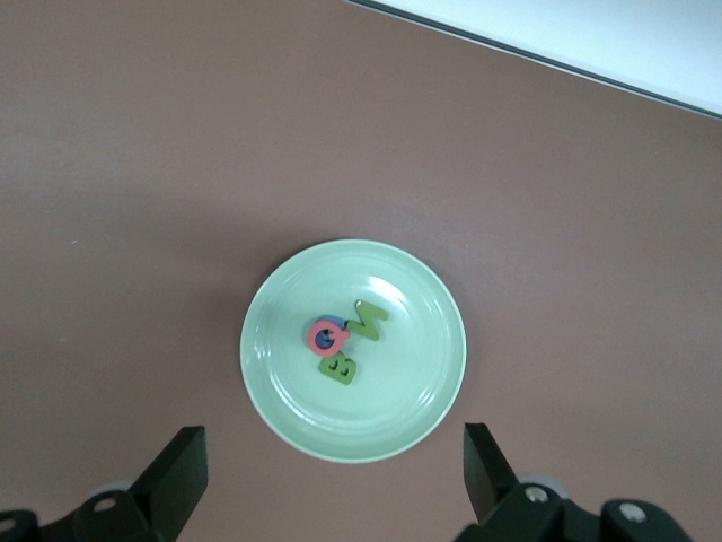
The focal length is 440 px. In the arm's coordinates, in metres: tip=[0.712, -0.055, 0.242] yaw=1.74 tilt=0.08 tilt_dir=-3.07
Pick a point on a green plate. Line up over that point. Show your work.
Green plate: pixel (369, 418)
Spot straight below the gripper: (347, 330)
Offset right in the picture ≈ 0.019 m
Offset up in the picture ≈ -0.082 m
Picture right, in the arm's axes = (cos(yaw), sin(yaw)) = (cos(1.74), sin(1.74)) = (-0.168, 0.986)
Picture up, in the arm's axes = (-sin(yaw), cos(yaw)) = (-0.986, -0.168)
Move = offset right × picture right + offset up × picture up = 0.019 × (-0.168, 0.986) + (-0.082) × (-0.986, -0.168) = (0.078, 0.033) m
New position = tip + move = (0.712, -0.055) + (0.078, 0.033) = (0.790, -0.022) m
Length of the move = √(0.078² + 0.033²) = 0.085 m
Lined up before moving (within 0.02 m)? 0.085 ≥ 0.02, so no
